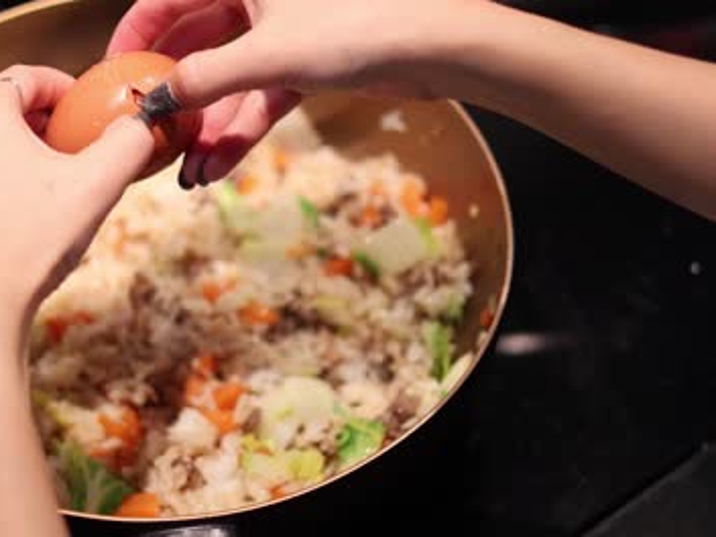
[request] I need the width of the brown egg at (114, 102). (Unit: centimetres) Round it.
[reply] Roughly 5cm.
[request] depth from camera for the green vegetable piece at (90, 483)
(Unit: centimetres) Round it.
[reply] About 68cm.
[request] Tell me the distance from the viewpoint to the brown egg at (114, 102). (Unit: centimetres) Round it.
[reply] I'd say 63cm.
